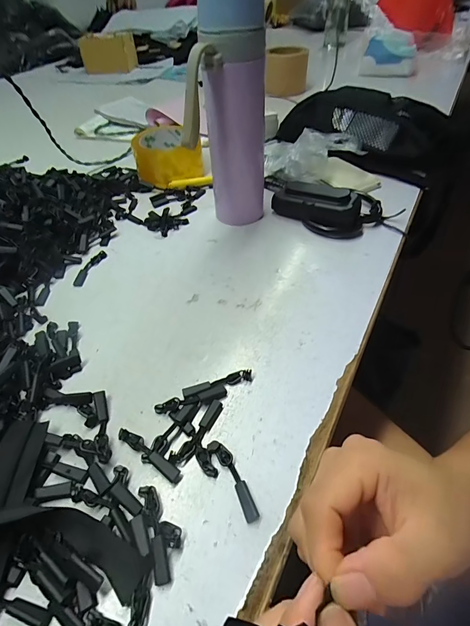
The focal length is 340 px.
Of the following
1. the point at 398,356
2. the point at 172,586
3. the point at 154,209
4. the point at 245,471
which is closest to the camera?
the point at 172,586

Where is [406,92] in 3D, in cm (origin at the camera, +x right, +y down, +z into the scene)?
(47.7, -61.3, 94.9)

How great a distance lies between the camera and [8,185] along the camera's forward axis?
1.300ft

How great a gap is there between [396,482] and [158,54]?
1.267m

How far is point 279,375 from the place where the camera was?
11.36 inches

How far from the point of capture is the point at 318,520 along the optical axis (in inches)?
6.00

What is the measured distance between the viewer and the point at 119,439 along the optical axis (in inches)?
9.99

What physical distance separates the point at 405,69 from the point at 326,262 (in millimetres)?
798

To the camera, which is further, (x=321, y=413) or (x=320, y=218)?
(x=320, y=218)

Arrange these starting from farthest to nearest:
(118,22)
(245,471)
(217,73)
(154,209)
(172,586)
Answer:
(118,22), (154,209), (217,73), (245,471), (172,586)

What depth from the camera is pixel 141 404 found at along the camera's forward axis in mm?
275

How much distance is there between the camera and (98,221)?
44.3 centimetres

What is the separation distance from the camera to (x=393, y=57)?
82.2 cm

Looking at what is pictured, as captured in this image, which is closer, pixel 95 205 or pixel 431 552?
pixel 431 552

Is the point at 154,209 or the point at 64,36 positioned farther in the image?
the point at 64,36

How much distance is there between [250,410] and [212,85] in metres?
0.303

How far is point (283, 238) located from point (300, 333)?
15.3 cm

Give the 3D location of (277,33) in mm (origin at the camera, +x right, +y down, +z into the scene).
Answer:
(179, -1181, 1439)

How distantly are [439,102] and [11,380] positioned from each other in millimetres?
1291

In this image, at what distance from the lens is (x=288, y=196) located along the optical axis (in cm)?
42.8

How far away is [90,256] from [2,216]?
0.098m

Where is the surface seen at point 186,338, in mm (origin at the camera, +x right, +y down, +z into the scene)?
(-46, 24, 321)

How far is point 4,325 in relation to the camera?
1.069ft
